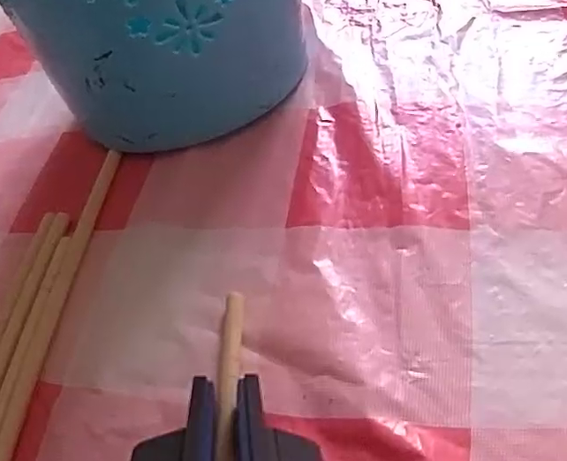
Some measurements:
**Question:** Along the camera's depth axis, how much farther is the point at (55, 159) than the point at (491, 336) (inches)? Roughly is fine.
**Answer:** 3

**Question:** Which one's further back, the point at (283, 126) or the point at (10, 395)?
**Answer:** point at (283, 126)

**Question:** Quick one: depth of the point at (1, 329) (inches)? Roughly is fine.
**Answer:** 6

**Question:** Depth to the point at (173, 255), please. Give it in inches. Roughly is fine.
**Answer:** 6

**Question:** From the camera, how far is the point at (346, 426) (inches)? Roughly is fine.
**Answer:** 5

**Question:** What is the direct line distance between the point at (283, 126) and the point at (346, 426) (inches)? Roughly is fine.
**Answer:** 4

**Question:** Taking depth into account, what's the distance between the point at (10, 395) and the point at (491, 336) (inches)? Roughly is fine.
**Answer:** 5

